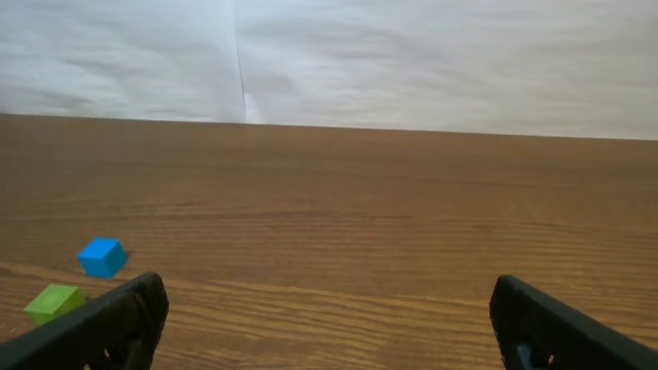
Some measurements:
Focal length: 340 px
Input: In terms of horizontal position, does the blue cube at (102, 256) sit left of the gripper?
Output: yes
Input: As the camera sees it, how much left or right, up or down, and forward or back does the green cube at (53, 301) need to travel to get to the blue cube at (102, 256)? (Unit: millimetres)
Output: 6 right, 27 up, 48 forward
